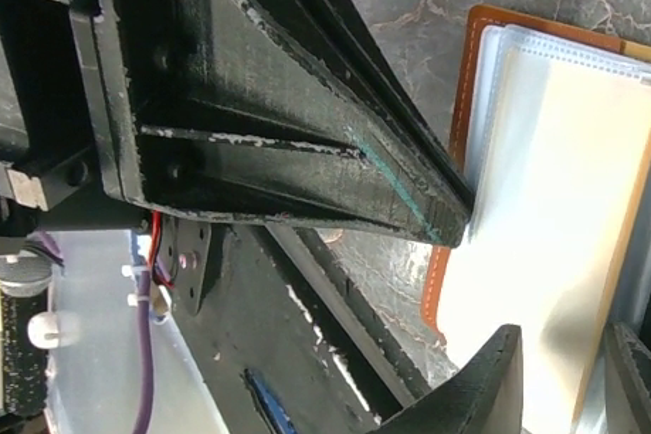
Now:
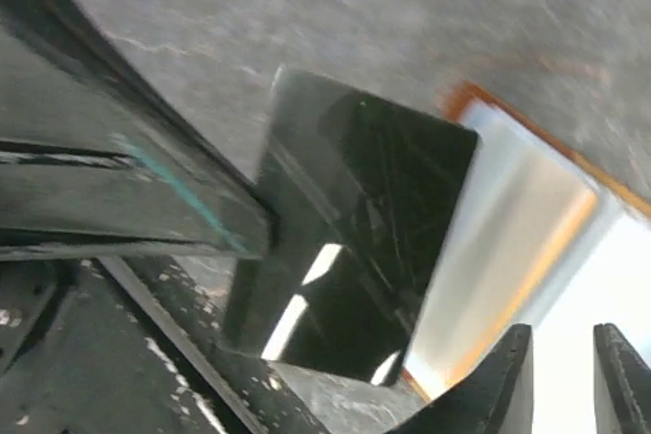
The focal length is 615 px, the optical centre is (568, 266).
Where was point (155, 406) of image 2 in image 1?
[303, 355]
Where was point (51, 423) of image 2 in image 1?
[236, 361]
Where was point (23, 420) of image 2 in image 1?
[217, 356]
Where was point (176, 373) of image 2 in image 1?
[313, 324]
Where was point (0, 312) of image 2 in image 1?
[181, 256]
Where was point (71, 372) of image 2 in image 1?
[241, 313]
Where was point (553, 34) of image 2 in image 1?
out of view
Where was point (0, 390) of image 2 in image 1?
[201, 326]
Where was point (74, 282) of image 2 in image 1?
[228, 224]
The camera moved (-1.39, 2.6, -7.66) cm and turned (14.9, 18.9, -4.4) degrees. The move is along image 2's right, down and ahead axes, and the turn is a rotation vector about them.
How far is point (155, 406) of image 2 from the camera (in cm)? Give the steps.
In image 1: (303, 355)
Lens distortion: small
Corrected for the turn = (303, 355) rotated by (-14.9, -18.9, 4.4) degrees = (-47, 539)
Disparity in x = -47 − 155 = -202 px
Pixels from centre = -47 − 568 = -615 px
Depth = (focal length × move right − pixels from centre × move ahead) / disparity = (615 × (-1.39) − (-615) × (-7.66)) / (-202) = (-854.85 − 4710.9) / (-202) = -5565.75 / (-202) = 27.6 cm
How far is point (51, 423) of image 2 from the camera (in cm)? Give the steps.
In image 1: (236, 361)
Lens distortion: too large to triangulate
Estimated depth ≈ 29.9 cm
